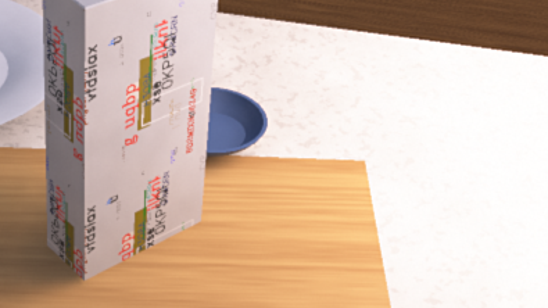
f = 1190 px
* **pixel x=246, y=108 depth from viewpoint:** 852 millimetres
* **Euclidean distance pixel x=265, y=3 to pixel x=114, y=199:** 1799 millimetres
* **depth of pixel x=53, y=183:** 703 millimetres
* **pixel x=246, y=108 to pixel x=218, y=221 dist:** 111 millimetres
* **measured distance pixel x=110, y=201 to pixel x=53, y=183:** 36 millimetres
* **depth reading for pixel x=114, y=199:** 698 millimetres
